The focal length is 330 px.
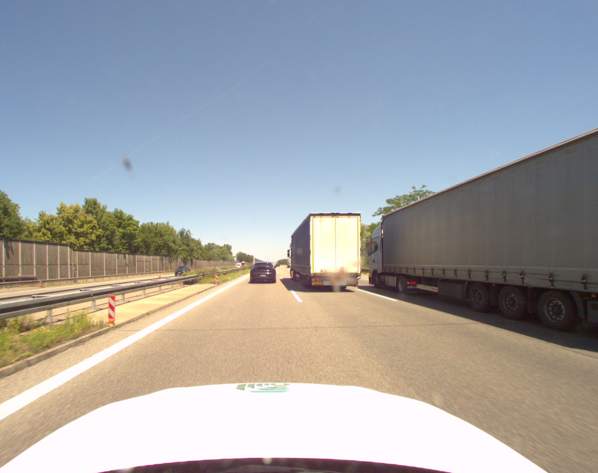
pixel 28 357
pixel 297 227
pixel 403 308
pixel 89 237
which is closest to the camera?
pixel 28 357

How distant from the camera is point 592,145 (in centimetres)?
724

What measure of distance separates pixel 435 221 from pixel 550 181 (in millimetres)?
4942

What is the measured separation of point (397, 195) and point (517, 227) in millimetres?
36058

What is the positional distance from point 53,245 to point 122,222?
2236 cm

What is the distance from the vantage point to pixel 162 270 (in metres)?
72.2

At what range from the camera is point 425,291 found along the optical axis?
14.6 meters

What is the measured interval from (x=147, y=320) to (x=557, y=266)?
9688 millimetres

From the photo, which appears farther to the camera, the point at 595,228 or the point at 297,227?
the point at 297,227

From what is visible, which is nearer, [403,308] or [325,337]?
[325,337]

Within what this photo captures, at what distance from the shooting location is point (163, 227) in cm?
7385

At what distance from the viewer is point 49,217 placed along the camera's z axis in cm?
3978

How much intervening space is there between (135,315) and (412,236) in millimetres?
11508

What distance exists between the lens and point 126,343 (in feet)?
18.8

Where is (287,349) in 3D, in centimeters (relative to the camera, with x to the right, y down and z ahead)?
(-23, 192, 552)

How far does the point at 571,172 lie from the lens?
25.1 ft

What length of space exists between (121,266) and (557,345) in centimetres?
5756

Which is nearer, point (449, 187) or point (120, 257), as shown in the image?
point (449, 187)

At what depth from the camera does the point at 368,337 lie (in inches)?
258

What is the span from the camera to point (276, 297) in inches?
553

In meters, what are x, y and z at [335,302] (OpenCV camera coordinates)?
(1.25, 2.45, 12.21)

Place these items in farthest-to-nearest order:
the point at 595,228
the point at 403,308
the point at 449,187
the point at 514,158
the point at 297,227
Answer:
the point at 297,227 → the point at 449,187 → the point at 403,308 → the point at 514,158 → the point at 595,228

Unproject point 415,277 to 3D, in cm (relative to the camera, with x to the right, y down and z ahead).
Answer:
(490, 182, 1475)
